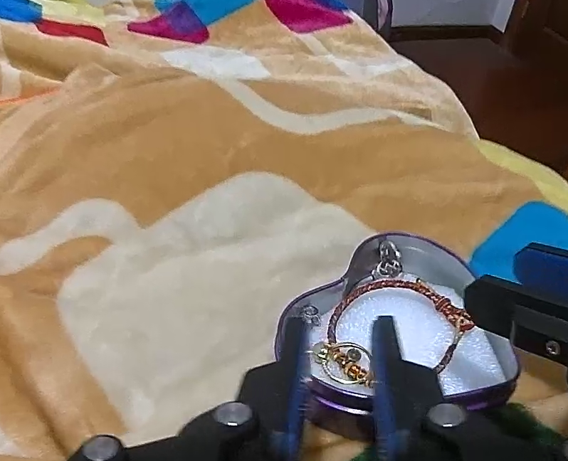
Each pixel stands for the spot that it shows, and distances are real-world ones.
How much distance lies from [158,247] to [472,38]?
7.196ft

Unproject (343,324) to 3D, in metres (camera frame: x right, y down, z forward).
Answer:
(0.025, 0.041, 0.185)

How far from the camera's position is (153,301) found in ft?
0.700

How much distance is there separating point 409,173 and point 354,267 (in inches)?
4.38

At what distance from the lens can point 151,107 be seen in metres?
0.282

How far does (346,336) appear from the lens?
17.9 centimetres

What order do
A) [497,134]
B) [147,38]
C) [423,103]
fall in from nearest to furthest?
[423,103], [147,38], [497,134]

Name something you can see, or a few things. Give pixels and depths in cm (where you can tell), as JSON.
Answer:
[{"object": "red braided cord bracelet", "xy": [399, 287]}, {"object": "purple heart-shaped tin", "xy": [492, 390], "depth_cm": 14.6}, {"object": "gold charm", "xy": [342, 358], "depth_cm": 16.8}]

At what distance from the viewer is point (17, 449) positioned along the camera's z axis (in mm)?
143

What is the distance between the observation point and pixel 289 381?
0.307 feet

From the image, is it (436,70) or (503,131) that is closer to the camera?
(503,131)

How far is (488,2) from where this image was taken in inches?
69.85

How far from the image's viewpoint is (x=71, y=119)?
0.875 ft

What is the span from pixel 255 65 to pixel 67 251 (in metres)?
0.391

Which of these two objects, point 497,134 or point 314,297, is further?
point 497,134

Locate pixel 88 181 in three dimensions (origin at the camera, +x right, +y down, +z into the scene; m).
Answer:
(-0.119, -0.028, 0.246)

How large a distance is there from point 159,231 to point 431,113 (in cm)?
37.3

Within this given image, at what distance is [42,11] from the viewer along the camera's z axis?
0.505 metres
